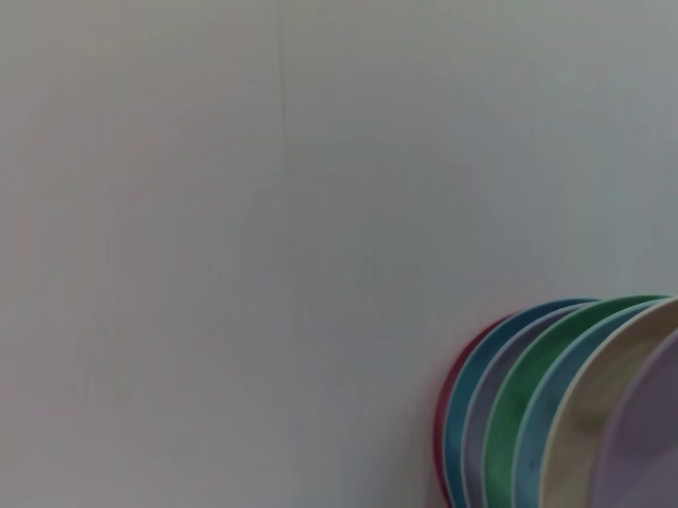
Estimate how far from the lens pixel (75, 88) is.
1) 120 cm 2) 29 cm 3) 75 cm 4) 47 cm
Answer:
4
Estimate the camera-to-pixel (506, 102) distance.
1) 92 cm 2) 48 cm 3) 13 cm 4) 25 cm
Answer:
2
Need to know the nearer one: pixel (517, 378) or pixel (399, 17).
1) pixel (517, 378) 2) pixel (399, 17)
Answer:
1
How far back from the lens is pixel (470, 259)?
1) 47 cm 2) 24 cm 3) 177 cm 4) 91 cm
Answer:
1
